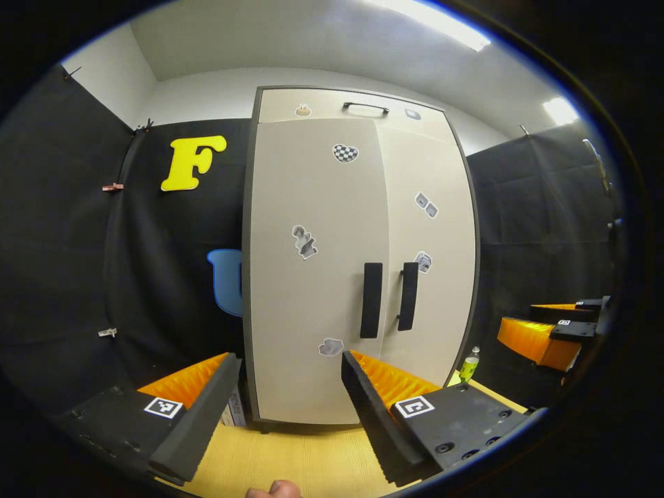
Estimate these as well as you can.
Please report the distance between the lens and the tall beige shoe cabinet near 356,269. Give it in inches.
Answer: 16.1 inches
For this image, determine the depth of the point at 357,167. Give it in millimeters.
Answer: 416 millimeters
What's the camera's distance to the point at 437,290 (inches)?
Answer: 17.2 inches
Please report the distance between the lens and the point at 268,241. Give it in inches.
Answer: 15.8 inches
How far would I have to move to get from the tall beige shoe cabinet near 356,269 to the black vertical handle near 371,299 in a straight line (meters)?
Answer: 0.070 meters
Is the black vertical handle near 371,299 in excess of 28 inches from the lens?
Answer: no
